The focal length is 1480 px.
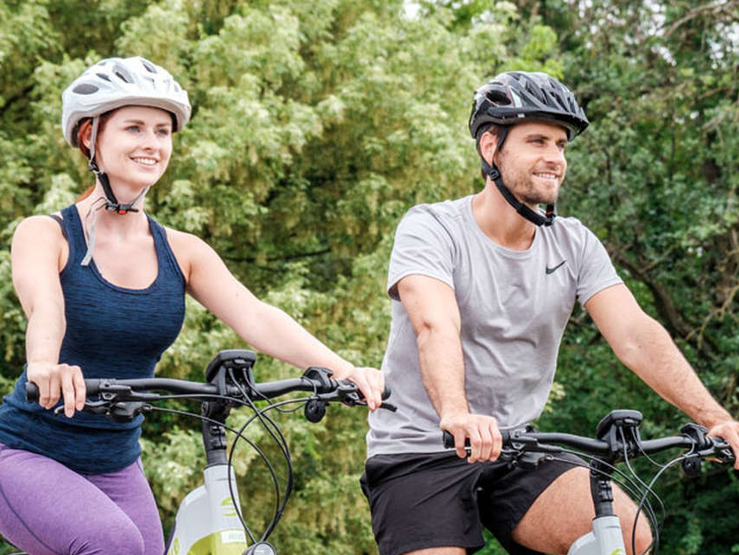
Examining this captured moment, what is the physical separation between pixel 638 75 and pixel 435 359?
53.7ft

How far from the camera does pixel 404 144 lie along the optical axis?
16552 mm

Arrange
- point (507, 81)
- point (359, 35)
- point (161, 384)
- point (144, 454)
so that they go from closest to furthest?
point (161, 384) → point (507, 81) → point (144, 454) → point (359, 35)

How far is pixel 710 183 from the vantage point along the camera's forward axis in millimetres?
18734

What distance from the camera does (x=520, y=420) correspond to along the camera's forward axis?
3643 millimetres

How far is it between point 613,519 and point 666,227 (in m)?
16.3

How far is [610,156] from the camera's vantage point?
1915 cm

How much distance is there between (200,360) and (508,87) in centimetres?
1117

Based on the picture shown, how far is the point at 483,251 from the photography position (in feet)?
12.0

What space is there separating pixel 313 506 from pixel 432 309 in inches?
510

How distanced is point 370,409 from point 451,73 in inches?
563

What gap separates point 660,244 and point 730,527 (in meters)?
4.20

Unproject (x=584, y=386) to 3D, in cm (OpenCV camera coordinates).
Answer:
(310, 158, 2123)

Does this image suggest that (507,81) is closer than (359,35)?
Yes

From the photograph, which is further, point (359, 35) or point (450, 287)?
point (359, 35)

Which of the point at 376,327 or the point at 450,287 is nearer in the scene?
the point at 450,287

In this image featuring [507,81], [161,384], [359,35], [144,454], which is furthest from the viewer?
[359,35]

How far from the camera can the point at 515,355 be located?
3.65m

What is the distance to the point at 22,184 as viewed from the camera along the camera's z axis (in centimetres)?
1598

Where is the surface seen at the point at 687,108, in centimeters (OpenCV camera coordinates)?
(411, -218, 1911)

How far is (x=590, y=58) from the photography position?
19.6 m

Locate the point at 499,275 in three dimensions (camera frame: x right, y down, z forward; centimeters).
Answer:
(32, -1, 364)

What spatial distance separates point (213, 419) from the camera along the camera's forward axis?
10.5ft
